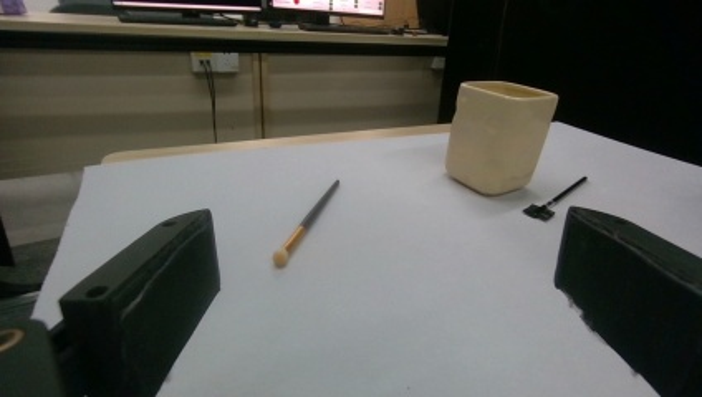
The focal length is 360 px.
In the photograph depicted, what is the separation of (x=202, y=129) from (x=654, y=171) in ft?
4.655

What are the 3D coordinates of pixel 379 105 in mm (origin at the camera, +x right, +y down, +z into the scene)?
(145, -485, 1852)

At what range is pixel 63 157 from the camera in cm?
125.1

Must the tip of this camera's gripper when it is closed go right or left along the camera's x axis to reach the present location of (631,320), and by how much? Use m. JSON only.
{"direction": "right", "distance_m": 0.045}

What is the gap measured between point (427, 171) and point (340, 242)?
0.198 metres

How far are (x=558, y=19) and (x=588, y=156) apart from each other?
36.28 inches

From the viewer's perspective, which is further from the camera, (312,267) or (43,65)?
(43,65)

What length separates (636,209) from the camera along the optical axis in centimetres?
40.0

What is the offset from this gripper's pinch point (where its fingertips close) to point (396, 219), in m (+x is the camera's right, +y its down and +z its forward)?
(0.033, 0.012, 0.230)

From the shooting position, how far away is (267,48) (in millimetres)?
1091

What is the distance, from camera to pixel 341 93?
1.716m

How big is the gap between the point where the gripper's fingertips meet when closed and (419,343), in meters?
0.133

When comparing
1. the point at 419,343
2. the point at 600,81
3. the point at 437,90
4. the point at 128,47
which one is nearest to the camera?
the point at 419,343

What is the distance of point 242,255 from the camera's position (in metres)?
0.277

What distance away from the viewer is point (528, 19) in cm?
133.5

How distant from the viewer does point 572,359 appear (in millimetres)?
212

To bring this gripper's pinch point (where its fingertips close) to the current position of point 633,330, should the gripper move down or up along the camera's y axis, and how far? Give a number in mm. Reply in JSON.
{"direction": "down", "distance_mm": 18}

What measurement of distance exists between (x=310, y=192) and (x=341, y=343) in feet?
0.639

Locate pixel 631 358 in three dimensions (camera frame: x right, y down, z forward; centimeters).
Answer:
(5.5, 3.1, 7.0)

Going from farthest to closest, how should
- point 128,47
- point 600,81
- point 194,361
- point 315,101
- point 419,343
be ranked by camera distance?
point 315,101 > point 600,81 > point 128,47 > point 419,343 > point 194,361

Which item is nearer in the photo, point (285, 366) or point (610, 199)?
point (285, 366)

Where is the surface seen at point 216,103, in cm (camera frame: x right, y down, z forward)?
(-54.7, -38.6, 144.4)

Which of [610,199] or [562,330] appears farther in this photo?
[610,199]

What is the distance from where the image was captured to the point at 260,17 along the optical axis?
5.583ft

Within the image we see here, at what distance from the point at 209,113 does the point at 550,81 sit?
50.87 inches

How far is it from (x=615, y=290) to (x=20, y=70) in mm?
1539

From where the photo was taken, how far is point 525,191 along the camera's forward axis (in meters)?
0.422
